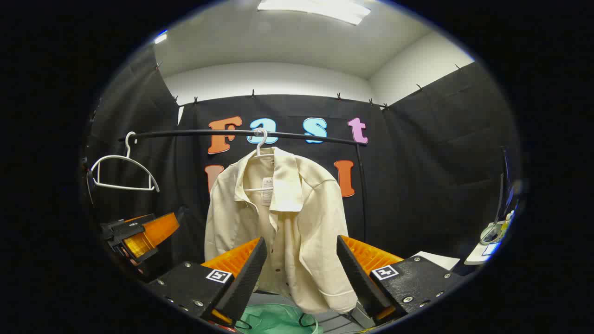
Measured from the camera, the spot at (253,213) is 38.1 cm away.
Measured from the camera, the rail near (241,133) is 42.2 cm away.
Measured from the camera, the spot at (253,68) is 159.7 cm away.
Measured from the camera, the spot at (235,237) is 38.5 cm away.
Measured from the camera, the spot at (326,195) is 32.3 cm away.
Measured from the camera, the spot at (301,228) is 35.3 cm away.
